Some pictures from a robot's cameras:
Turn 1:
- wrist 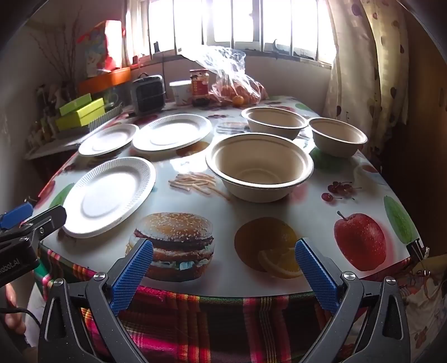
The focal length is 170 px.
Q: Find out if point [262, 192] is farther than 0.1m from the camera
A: Yes
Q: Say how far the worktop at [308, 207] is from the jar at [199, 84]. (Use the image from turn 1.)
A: Approx. 0.512m
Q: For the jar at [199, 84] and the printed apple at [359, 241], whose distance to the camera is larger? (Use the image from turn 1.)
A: The jar
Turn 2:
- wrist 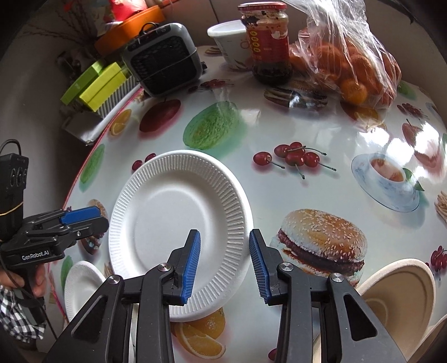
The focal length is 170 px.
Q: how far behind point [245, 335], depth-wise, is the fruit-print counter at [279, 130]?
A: Approx. 0.075m
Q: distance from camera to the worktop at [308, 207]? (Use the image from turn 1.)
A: Approx. 0.196m
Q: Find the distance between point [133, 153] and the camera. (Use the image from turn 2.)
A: Approx. 0.243m
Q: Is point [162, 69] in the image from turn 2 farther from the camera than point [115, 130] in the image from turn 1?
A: No
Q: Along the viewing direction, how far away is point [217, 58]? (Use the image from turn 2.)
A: Approx. 0.314m
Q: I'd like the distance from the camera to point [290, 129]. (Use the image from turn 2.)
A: Approx. 0.181m
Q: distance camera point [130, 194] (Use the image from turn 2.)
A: Approx. 0.190m
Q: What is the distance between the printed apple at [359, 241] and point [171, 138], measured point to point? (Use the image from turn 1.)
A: Approx. 0.373m
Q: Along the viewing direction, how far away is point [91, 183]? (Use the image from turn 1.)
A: Approx. 0.242m
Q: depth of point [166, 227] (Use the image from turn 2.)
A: Approx. 0.168m
